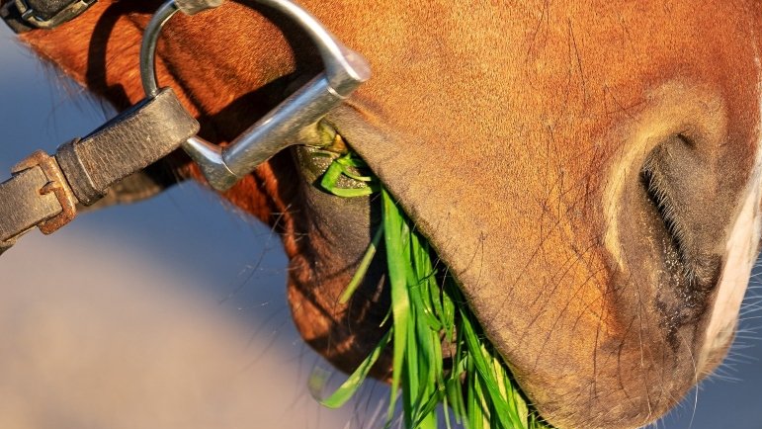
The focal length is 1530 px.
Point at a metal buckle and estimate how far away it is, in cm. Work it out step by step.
Pixel: (51, 188)
Edge pixels: (37, 151), (64, 224)
Apparent span = √((64 - 37)² + (224 - 151)²) = 78 px
Physical span ≈ 3.0 cm
Distance from the camera = focal length · physical span / apparent span = 1530 · 3.0 / 78 = 58.8 cm
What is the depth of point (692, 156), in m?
0.587
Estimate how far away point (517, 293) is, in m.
0.595
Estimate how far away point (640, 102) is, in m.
0.573
